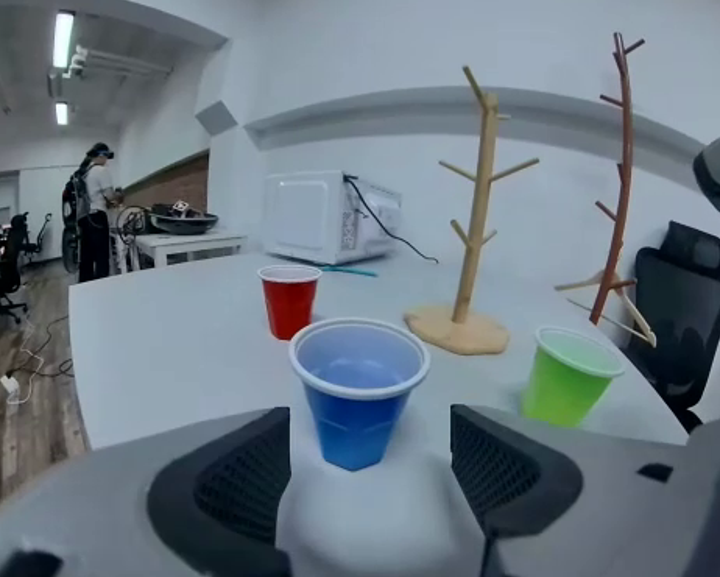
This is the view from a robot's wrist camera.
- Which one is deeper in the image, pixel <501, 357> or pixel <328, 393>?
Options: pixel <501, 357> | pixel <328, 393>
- pixel <501, 357>
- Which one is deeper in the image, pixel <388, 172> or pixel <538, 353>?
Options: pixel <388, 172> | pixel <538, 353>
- pixel <388, 172>
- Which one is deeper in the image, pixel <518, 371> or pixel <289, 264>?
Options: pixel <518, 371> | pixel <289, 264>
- pixel <289, 264>
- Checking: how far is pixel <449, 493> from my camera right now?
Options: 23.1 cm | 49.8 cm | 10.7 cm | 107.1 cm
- 10.7 cm
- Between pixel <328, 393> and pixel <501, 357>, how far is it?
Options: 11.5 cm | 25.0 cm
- 25.0 cm
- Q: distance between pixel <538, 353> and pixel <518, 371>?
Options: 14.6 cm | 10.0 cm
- 10.0 cm
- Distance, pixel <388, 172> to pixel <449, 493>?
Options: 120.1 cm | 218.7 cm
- 120.1 cm
